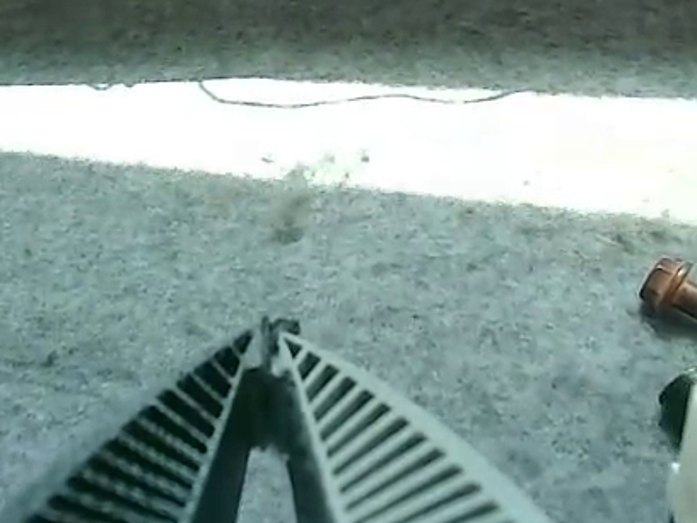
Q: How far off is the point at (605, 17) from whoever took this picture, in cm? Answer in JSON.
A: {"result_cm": 38.5}
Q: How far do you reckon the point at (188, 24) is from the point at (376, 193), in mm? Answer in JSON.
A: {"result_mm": 165}
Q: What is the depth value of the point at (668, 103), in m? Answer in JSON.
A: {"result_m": 0.336}
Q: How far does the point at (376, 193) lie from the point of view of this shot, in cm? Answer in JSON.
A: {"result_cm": 30.1}
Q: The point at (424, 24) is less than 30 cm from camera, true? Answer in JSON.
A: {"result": false}
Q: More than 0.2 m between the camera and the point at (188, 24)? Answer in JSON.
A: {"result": true}
